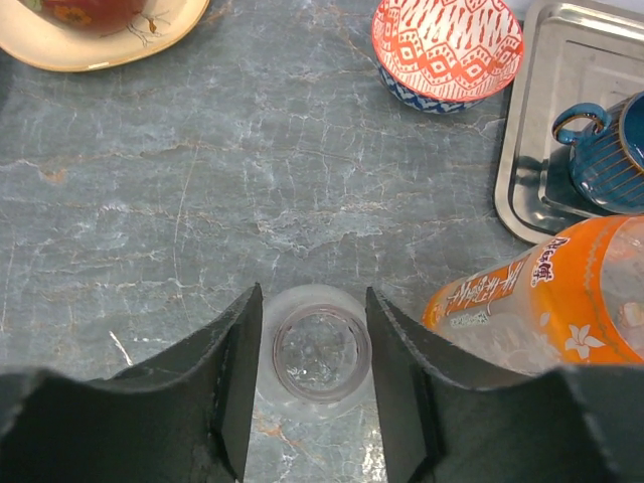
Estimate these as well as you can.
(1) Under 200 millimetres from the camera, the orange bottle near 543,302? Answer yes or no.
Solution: yes
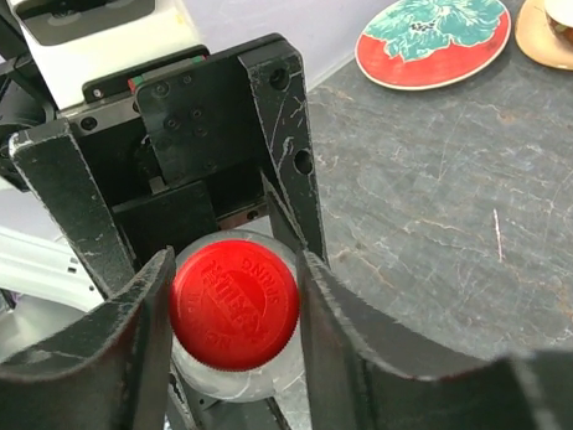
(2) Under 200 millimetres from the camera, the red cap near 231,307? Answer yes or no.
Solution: yes
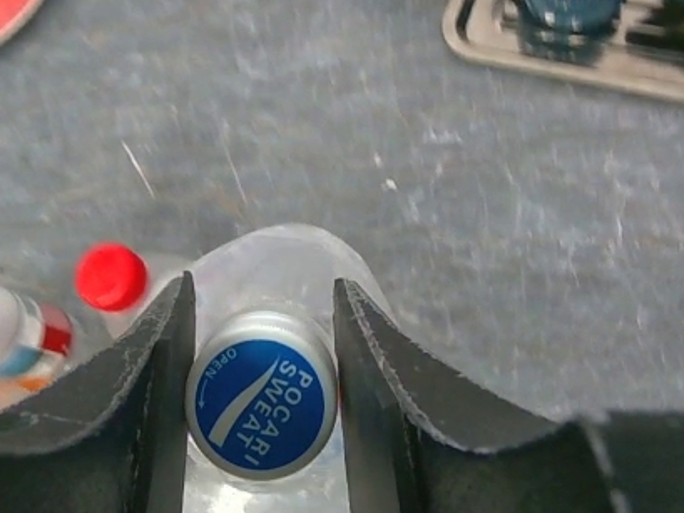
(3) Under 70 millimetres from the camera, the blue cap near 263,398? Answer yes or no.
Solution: no
